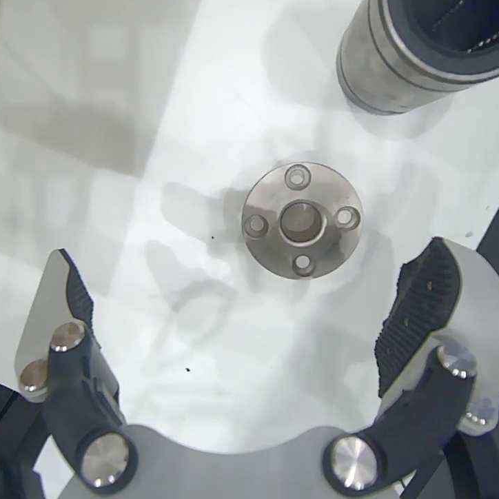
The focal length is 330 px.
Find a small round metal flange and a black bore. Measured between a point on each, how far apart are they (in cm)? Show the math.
Small round metal flange: at (301, 218), depth ≈ 15.6 cm
Black bore: at (442, 9), depth ≈ 12.0 cm
Difference in the image plane ≈ 9.4 cm
Depth difference = 15.6 − 12.0 = 3.6 cm
Total distance = √(difference in the image plane² + depth difference²) = √(9.4² + 3.6²) = 10.1 cm
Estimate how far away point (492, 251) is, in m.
0.714
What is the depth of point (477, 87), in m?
0.152
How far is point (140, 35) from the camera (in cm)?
16.4
